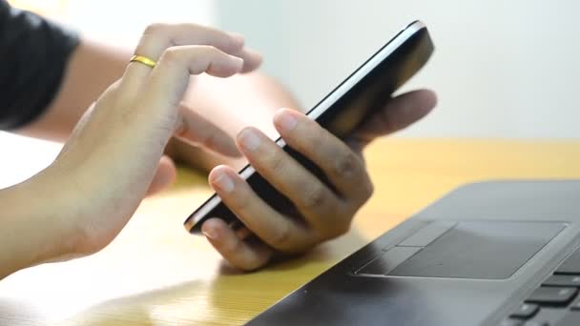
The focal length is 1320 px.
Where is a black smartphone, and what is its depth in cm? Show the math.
Location: (339, 114)
Endpoints: (192, 233), (428, 34)
Apparent span = √((428 − 192)² + (233 − 34)²) = 309 px
Real span ≈ 14.0 cm
Depth = focal length × real span / apparent span = 1320 × 14.0 / 309 = 59.8 cm
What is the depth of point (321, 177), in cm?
61.8
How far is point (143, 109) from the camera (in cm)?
57.9
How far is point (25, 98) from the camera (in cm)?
83.5
